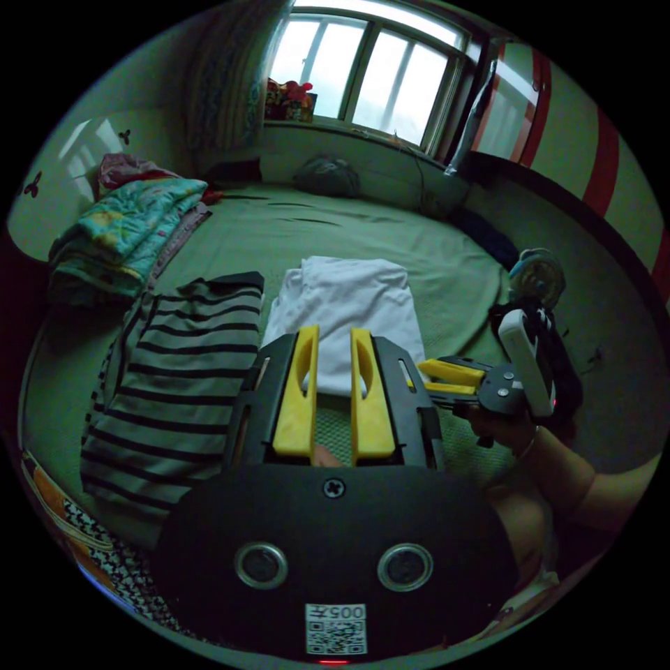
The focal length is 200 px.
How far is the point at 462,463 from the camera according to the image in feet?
0.758

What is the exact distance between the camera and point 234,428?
0.065 metres

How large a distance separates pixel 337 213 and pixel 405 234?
0.296 metres

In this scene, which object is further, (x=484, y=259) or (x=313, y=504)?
(x=484, y=259)

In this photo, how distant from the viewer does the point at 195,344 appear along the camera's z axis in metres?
0.221

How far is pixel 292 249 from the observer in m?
0.463

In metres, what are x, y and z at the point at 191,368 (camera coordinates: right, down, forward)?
(-0.182, 0.035, 0.204)

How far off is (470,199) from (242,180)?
1689mm

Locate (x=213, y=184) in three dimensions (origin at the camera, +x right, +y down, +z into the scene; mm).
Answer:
(-675, -852, 736)

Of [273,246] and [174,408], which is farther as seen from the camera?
[273,246]

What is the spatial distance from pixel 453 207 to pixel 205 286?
1.747 meters

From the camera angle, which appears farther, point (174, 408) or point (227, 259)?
point (227, 259)

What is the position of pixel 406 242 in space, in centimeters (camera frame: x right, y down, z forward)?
(26.4, -37.4, 66.8)

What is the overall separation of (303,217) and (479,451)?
822mm

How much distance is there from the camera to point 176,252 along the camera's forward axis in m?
0.384

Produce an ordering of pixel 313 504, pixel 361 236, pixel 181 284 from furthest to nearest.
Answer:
pixel 361 236 > pixel 181 284 > pixel 313 504

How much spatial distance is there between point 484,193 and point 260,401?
6.132 feet

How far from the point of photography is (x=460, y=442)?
0.250 meters

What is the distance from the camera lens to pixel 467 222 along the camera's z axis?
3.654 ft

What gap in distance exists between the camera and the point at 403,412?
2.89 inches

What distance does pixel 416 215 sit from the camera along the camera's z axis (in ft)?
3.432

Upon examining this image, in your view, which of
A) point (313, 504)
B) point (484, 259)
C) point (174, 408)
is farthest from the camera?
point (484, 259)
